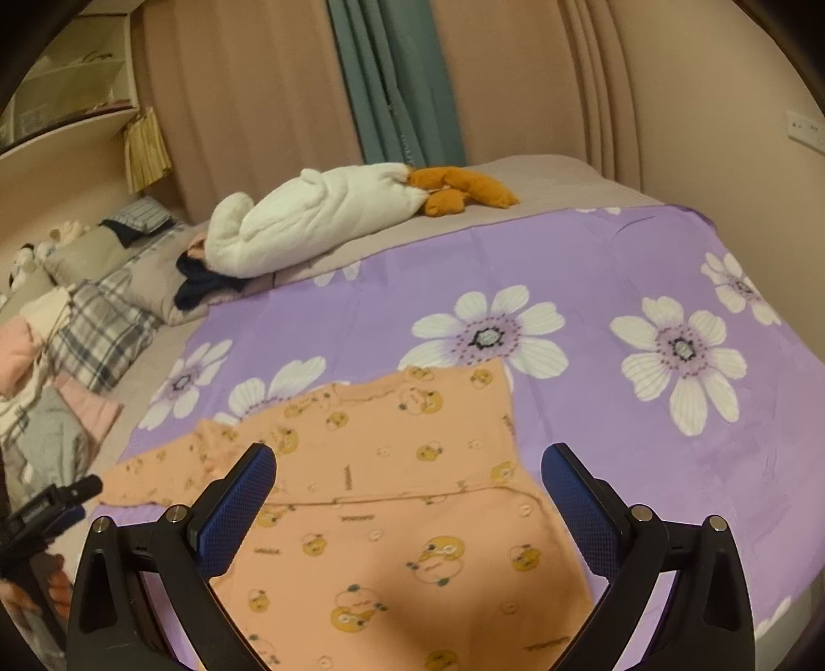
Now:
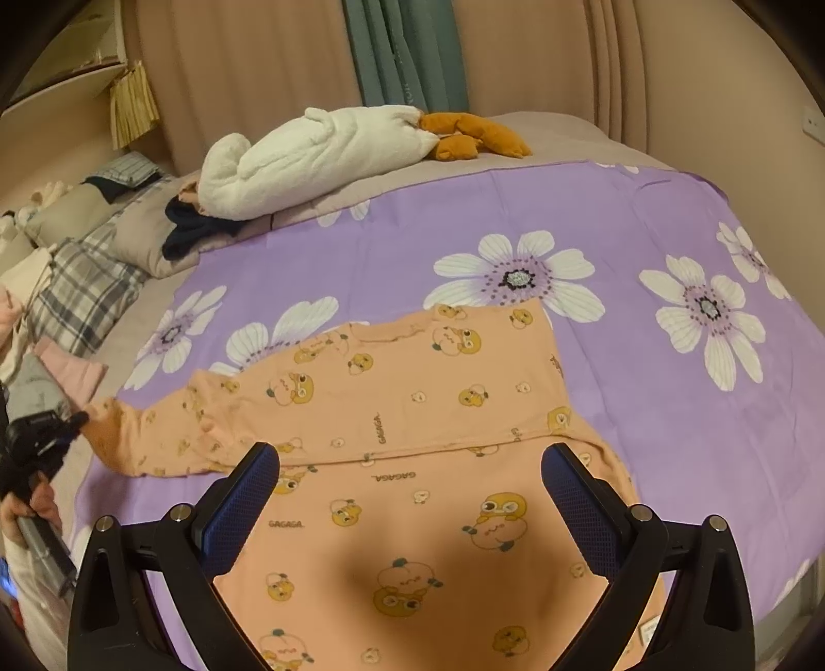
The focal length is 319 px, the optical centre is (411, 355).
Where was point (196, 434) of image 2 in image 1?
[200, 473]
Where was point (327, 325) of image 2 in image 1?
[315, 384]
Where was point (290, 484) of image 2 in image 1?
[273, 519]
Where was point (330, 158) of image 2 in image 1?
[323, 221]
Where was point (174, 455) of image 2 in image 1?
[181, 489]
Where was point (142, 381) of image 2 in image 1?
[154, 423]
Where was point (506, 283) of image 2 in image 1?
[475, 342]
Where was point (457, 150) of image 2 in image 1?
[445, 205]
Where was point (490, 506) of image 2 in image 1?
[432, 547]
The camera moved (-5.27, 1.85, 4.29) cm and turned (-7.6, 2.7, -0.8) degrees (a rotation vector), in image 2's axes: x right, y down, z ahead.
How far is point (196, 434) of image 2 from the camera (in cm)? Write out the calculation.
Same point in image 1: (200, 473)
Lens distortion: too large to triangulate
Depth by eye: about 29.1 cm
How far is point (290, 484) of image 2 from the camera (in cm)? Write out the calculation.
Same point in image 1: (273, 519)
Lens distortion: too large to triangulate
Depth by eye: about 24.2 cm
